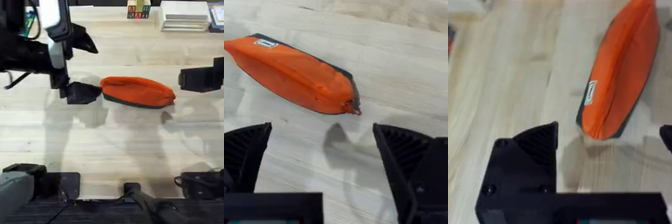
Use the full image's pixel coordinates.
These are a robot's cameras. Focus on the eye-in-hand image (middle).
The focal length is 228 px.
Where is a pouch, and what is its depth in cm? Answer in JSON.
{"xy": [293, 74], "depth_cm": 32.9}
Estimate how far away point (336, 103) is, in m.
0.332
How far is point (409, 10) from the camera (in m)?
0.381
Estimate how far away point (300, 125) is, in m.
0.416
